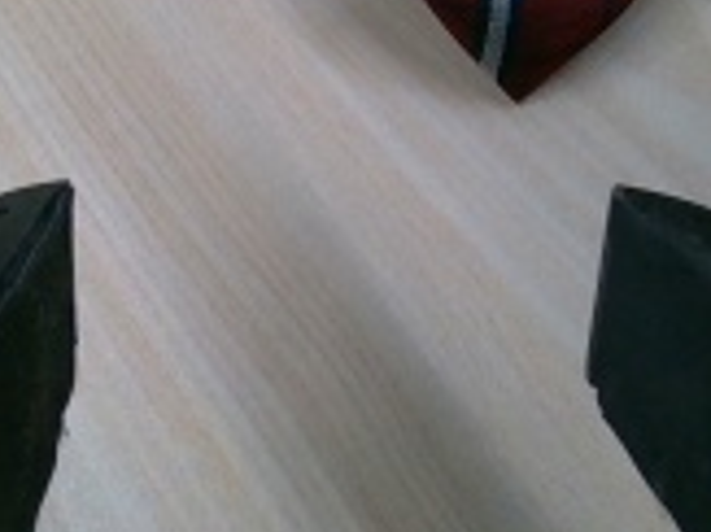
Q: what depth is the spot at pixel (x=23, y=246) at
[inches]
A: Around 3.3 in
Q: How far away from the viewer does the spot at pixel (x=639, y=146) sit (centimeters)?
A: Around 16.9 cm
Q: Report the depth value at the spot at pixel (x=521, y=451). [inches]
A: Around 6.2 in
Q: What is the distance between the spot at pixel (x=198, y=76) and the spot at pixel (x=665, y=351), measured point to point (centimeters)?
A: Around 10.7 cm
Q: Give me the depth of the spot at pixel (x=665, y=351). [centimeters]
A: Around 9.2 cm
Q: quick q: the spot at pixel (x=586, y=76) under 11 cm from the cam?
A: No
